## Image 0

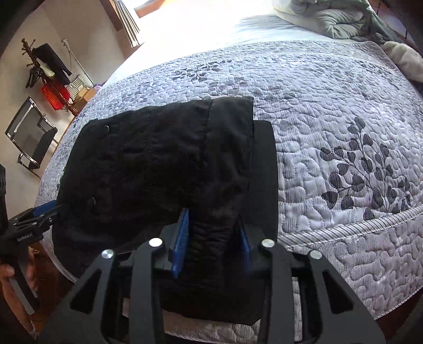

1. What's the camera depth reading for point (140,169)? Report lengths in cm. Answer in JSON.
{"result_cm": 13.5}
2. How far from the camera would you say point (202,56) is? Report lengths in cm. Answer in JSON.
{"result_cm": 48.4}
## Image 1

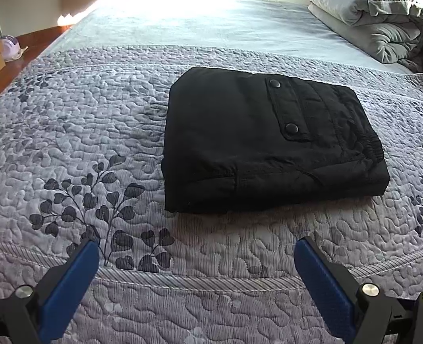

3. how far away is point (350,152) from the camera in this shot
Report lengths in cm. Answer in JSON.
{"result_cm": 31.5}
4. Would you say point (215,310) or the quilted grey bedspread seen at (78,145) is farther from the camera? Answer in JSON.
{"result": "quilted grey bedspread seen at (78,145)"}
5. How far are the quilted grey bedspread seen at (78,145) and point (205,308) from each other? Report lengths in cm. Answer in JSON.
{"result_cm": 31.0}
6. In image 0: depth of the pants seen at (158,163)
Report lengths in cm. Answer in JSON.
{"result_cm": 13.1}
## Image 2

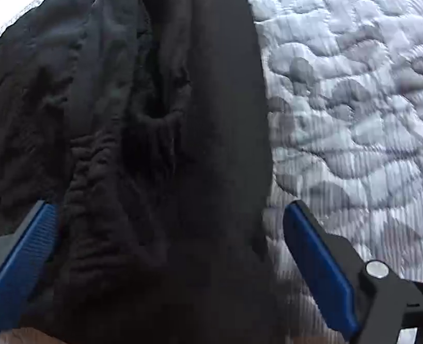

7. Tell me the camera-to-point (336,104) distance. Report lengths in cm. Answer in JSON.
{"result_cm": 14.9}
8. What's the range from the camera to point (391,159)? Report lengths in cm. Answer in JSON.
{"result_cm": 12.7}
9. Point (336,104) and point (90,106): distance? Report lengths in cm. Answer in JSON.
{"result_cm": 11.6}
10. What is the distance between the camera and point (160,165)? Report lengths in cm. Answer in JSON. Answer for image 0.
{"result_cm": 13.1}
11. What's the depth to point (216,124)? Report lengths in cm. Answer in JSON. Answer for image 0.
{"result_cm": 13.6}
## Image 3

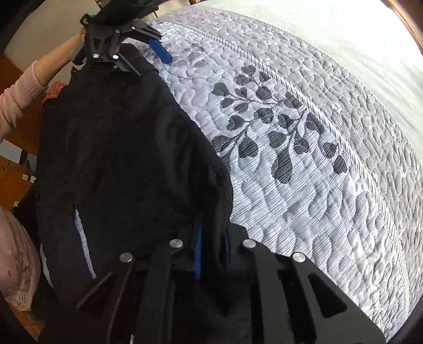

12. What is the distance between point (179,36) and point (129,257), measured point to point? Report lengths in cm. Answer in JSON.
{"result_cm": 37.8}
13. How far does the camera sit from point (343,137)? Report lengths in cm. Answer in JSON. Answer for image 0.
{"result_cm": 17.8}
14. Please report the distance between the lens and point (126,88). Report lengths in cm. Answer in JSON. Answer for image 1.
{"result_cm": 47.3}
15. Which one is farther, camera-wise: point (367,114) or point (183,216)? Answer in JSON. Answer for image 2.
{"result": "point (367,114)"}
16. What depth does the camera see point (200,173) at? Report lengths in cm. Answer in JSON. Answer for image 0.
{"result_cm": 12.3}
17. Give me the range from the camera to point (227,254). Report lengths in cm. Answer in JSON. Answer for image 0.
{"result_cm": 10.7}
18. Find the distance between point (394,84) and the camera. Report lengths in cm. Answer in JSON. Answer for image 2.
{"result_cm": 13.4}
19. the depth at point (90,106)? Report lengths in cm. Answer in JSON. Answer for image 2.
{"result_cm": 11.4}
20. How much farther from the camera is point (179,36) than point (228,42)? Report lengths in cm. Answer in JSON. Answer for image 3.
{"result_cm": 3.6}
